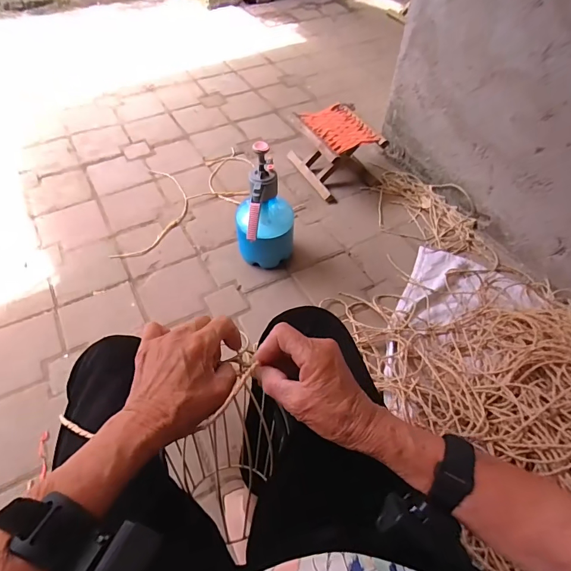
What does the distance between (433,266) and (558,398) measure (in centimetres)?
49.4

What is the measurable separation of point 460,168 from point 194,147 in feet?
3.227

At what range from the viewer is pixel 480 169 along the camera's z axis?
1.221 m

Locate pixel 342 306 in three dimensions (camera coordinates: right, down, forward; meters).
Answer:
(0.159, 0.057, 1.082)

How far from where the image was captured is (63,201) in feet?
4.345

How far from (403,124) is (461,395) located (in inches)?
38.52

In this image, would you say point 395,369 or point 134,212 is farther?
point 134,212

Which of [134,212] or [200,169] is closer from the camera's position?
[134,212]

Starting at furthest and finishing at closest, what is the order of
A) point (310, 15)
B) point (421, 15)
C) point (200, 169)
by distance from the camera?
point (310, 15)
point (200, 169)
point (421, 15)

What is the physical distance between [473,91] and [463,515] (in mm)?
1173

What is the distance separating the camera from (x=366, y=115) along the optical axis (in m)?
1.762

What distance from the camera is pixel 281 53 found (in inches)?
85.89

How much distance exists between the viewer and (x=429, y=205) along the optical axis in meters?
1.363

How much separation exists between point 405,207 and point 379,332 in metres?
0.565

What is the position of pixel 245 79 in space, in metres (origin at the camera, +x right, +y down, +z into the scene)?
(-0.193, -1.000, 1.899)

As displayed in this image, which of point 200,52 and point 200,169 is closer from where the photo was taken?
point 200,169

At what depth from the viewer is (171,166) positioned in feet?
4.778

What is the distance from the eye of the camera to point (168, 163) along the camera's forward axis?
4.801 ft

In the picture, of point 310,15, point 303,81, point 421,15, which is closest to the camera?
point 421,15

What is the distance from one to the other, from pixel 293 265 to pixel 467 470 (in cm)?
88.7

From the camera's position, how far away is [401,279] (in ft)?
3.847

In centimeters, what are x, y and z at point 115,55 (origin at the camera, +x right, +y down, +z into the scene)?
(-89.1, -120.5, 203.9)

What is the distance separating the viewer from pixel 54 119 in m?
1.588
